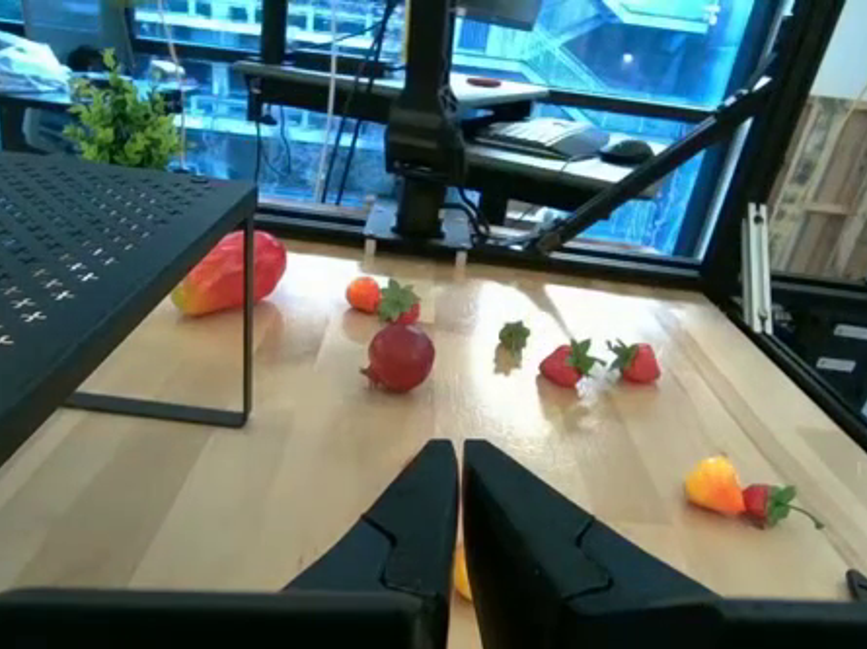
<question>What is the lateral distance, with direction, from the gripper tips to the red fruit at (x=400, y=349) (mm)? No need to be exact. Answer in a sentence.</question>
<answer>Measured sideways from the fingers, the position of the red fruit at (x=400, y=349) is 8 millimeters left.</answer>
<question>Tell me which way, left or right, the TCP should go for the red strawberry at (x=768, y=499). Answer in a sentence.</question>
<answer>Measured against the claw, the red strawberry at (x=768, y=499) lies right.</answer>
<question>Please estimate how far the red strawberry at (x=768, y=499) lies ahead of the gripper tips along its pointing axis. In mm, please. No need to be exact. Answer in a sentence.</question>
<answer>The forward offset of the red strawberry at (x=768, y=499) from the gripper's fingertips along the gripper's axis is 225 millimeters.</answer>
